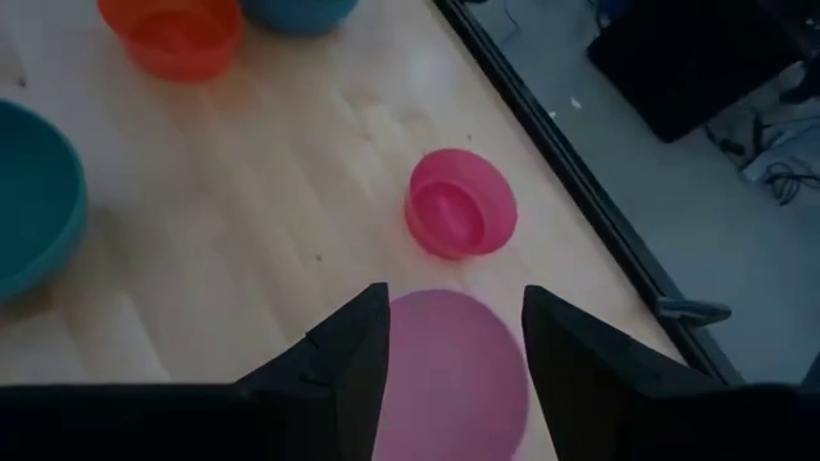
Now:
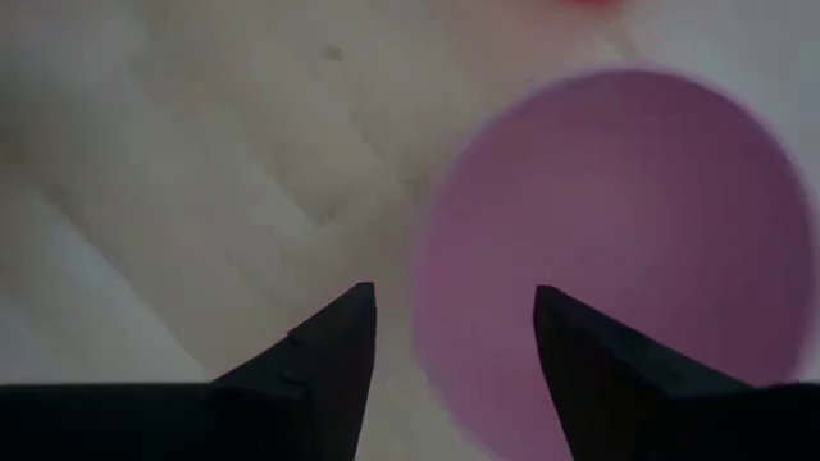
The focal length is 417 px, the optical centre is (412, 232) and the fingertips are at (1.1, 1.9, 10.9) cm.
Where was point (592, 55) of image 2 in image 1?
[447, 283]
